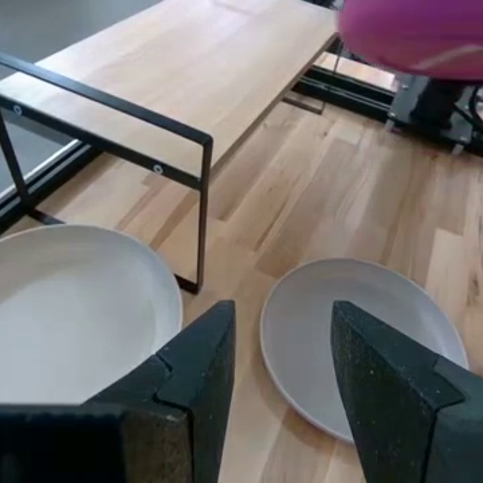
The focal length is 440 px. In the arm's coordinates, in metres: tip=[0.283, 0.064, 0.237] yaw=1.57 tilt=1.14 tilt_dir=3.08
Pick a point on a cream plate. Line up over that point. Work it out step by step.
Cream plate: at (40, 328)
Spot straight below the gripper: below the picture
Gap right in the picture ~ -0.159 m
Gap up in the picture ~ 0.150 m
Picture right, in the arm's axes = (cos(yaw), sin(yaw)) = (cos(1.57), sin(1.57)) = (0.001, 1.000)
Picture up, in the arm's axes = (-sin(yaw), cos(yaw)) = (-1.000, 0.001)
Move = gap right * picture right + gap up * picture up = -0.159 * (0.001, 1.000) + 0.150 * (-1.000, 0.001) = (-0.150, -0.159) m
New position = tip + move = (0.283, 0.064) + (-0.150, -0.159) = (0.133, -0.095) m
Length of the move = sqrt((-0.150)**2 + (-0.159)**2) = 0.219 m
Lined up before the move (within 0.02 m)? 0.219 >= 0.02, so no
